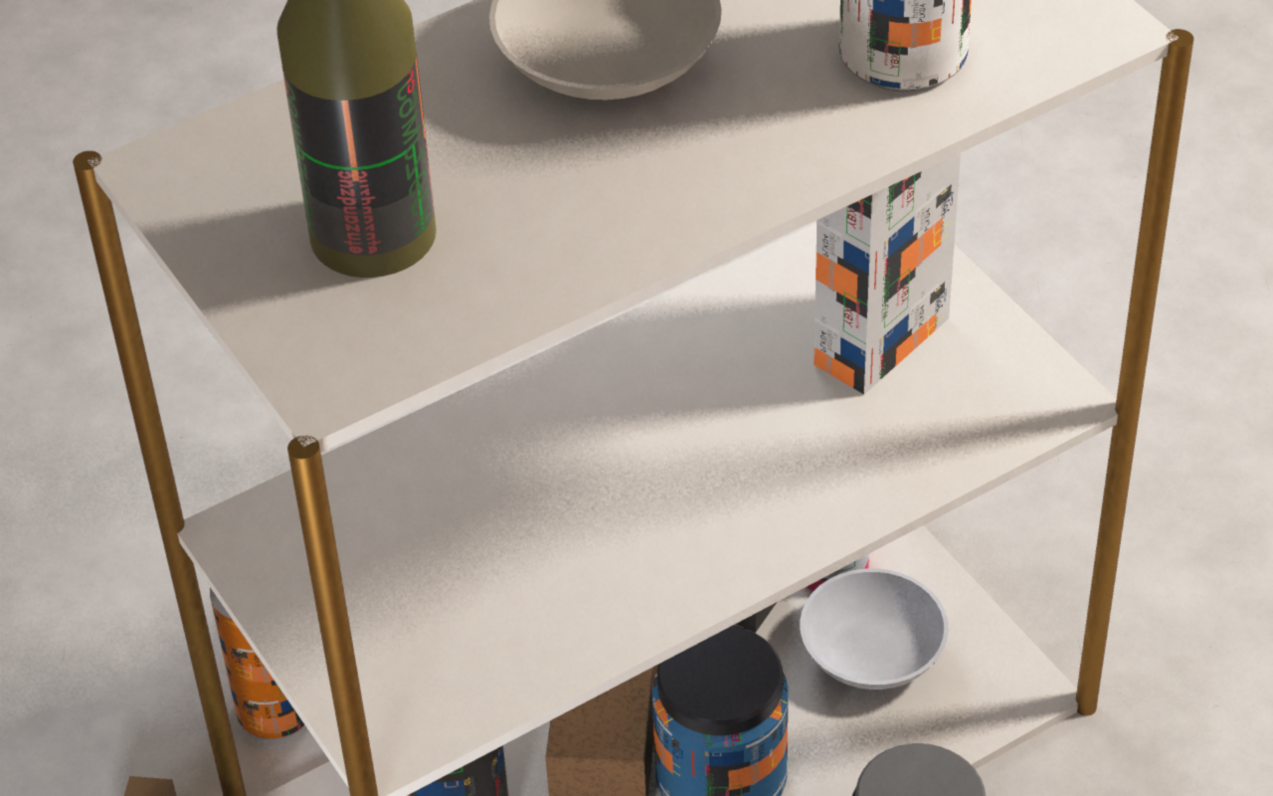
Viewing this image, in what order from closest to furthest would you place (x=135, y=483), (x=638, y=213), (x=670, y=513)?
(x=638, y=213), (x=670, y=513), (x=135, y=483)

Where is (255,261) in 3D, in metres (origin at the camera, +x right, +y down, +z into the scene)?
(-0.184, -0.066, 1.360)

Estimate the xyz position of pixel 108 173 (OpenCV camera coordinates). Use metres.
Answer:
(-0.263, -0.112, 1.407)

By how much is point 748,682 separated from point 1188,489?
42.6 centimetres

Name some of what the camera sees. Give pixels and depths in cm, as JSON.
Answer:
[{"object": "jar", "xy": [721, 718], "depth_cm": 172.3}]

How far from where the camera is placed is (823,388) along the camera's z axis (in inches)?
66.01

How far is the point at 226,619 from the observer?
178.0 cm

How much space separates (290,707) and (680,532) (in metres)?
0.37

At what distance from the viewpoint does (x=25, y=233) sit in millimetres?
2216

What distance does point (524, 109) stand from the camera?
4.692ft

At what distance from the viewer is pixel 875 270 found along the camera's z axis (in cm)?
160.2

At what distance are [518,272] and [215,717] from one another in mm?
511

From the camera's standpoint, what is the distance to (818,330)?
1665 millimetres

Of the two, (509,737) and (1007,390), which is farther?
(1007,390)

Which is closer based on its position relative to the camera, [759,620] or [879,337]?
[879,337]

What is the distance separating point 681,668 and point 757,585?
19.0 centimetres

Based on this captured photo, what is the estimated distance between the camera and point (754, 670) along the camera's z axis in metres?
1.75

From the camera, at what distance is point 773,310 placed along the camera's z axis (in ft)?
5.65
